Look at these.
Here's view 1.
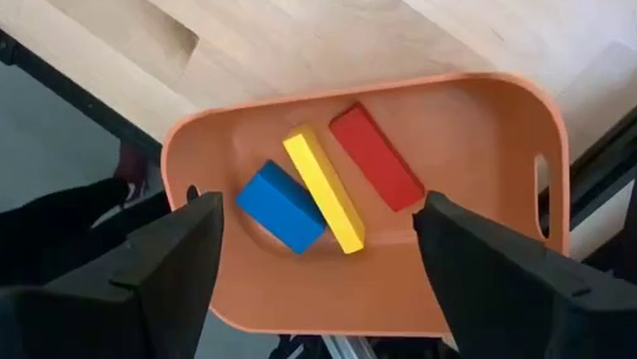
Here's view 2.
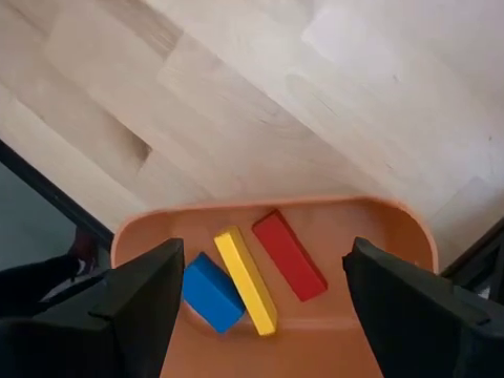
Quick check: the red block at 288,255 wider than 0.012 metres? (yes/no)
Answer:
Yes.
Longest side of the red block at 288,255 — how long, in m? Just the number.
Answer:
0.079
